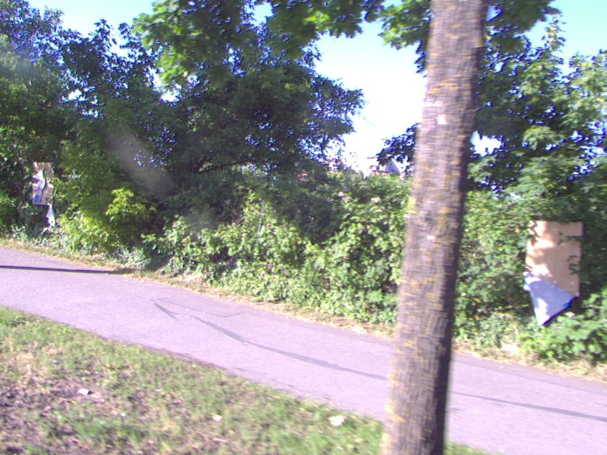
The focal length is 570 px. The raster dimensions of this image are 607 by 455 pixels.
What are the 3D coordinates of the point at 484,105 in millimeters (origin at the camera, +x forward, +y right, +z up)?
(2678, 824, 536)

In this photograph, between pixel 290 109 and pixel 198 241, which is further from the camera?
pixel 290 109

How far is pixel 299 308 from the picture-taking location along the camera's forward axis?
855 cm

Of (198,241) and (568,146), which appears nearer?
(568,146)

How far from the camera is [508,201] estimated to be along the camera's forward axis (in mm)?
8684

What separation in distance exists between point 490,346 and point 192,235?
5.07 meters

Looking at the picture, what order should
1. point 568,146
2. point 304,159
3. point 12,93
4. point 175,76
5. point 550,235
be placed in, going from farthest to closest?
point 12,93
point 304,159
point 568,146
point 550,235
point 175,76

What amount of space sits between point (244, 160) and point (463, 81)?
8.82m

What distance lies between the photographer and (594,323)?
6.69m

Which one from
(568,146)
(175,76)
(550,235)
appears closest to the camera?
(175,76)

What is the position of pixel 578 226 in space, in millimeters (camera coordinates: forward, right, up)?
(7122, 3314, 15)

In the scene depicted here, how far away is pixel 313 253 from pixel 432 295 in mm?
6039

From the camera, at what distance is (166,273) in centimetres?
988

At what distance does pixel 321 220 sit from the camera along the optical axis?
8770 mm

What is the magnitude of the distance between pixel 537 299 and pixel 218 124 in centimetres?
725

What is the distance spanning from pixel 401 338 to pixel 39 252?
7.48 meters

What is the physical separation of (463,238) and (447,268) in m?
0.15

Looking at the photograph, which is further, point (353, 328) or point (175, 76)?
point (353, 328)

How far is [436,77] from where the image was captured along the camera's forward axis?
2.72 metres

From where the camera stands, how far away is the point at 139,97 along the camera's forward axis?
10940mm

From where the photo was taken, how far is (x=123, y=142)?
428 inches

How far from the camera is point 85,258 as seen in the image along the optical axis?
10725 millimetres

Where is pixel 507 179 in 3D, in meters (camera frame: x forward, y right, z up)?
(9.44, 3.28, 0.75)
